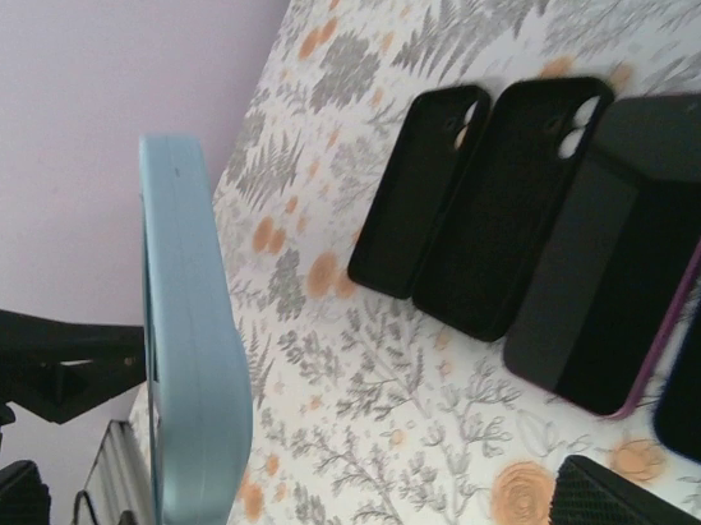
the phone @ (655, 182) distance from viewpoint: 24.2cm
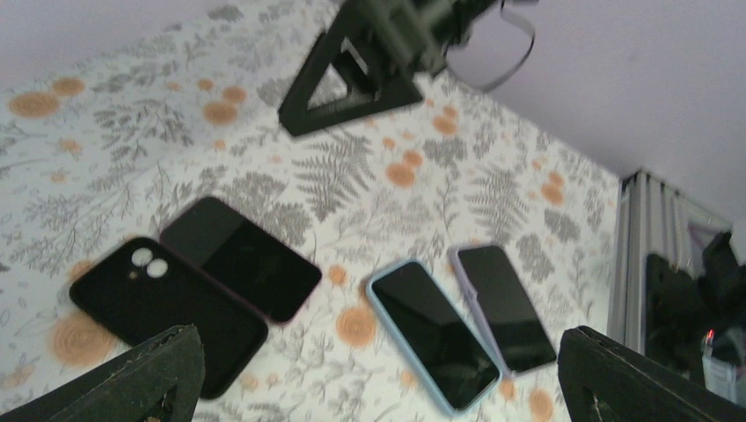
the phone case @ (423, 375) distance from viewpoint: 35.2cm
